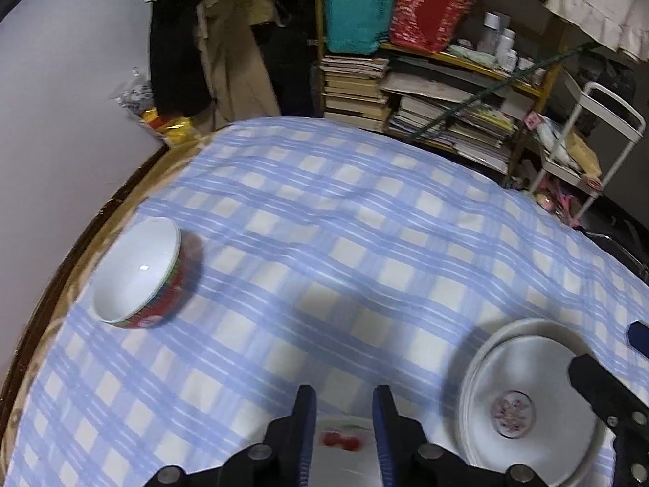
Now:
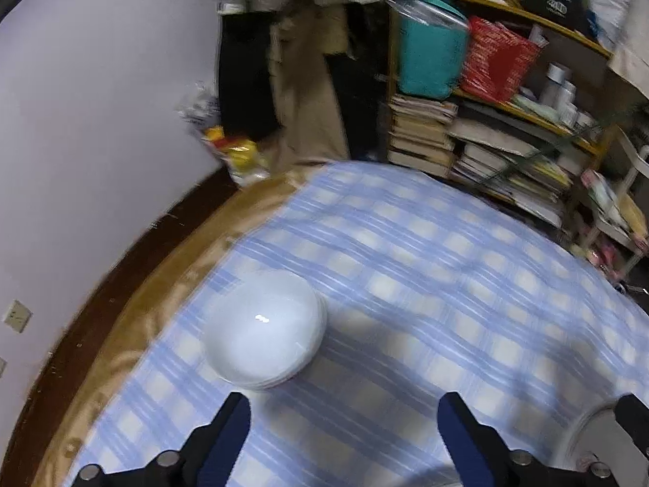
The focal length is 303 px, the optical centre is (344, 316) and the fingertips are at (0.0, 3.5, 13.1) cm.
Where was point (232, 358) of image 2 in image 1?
[119, 306]
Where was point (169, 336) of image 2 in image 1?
[83, 298]
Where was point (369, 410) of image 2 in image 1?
[234, 342]
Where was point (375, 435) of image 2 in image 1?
[239, 368]
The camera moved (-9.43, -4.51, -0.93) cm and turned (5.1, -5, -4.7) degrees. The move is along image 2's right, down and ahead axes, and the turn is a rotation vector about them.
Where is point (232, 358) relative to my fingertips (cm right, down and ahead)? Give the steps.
Match in image 1: (119, 306)
Lens distortion: too large to triangulate
Depth ≈ 26.6 cm
Right of the camera ≈ -10.4 cm
Down from the camera ≈ 3.8 cm
Offset = (right, down, depth) - fingertips = (-10.4, 3.8, 26.6) - (0.0, 3.5, 13.1) = (-10.4, 0.3, 13.5) cm
Between the fingers? no
